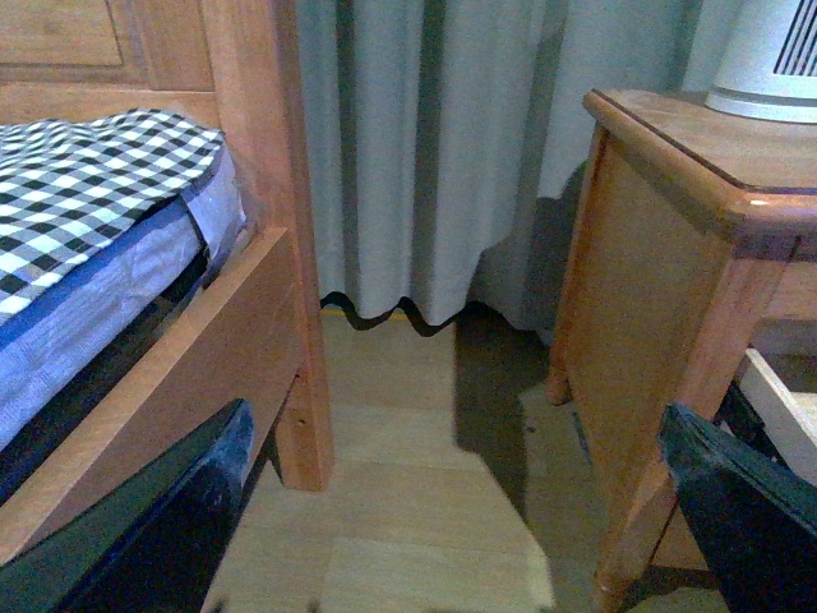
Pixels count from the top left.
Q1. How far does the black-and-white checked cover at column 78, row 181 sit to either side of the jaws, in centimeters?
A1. Left 21.2cm.

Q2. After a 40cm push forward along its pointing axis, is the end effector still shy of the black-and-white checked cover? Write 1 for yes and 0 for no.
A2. 0

